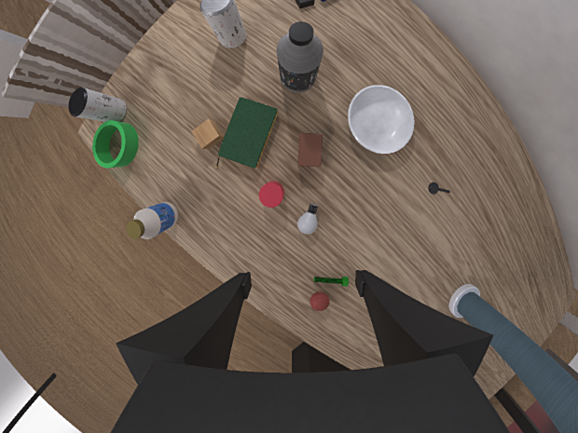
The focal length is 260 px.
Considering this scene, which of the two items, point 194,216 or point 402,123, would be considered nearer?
point 402,123

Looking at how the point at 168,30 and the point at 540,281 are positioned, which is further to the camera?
the point at 540,281

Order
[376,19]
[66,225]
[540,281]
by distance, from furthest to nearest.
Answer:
[66,225] → [540,281] → [376,19]

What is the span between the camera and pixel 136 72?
41.6 cm

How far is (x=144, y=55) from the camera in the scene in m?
0.41

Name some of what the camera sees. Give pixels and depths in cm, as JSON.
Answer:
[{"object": "bottle", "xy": [299, 57], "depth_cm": 28.6}, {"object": "sponge", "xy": [248, 132], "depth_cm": 41.8}, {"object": "bulb", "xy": [309, 220], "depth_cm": 44.2}, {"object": "block", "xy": [309, 150], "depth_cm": 40.8}, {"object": "cylinder", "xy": [271, 194], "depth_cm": 41.4}, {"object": "bolt", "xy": [333, 280], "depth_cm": 48.7}]

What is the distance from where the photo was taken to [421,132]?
43.6 cm

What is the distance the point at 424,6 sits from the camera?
389 millimetres

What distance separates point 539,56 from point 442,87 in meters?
0.23

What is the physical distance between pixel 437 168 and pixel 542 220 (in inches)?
16.94

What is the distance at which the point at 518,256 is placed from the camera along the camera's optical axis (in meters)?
0.49

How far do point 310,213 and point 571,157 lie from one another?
0.66 metres

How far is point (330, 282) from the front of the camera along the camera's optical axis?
488 mm

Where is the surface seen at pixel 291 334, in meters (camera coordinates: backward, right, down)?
(-1.234, 0.005, 0.618)

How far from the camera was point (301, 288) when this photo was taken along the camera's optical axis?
0.51 m

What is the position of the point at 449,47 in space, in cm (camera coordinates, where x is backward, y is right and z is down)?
(-39.1, 34.5, -37.4)

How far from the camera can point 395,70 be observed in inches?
16.18

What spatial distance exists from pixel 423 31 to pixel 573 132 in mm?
412
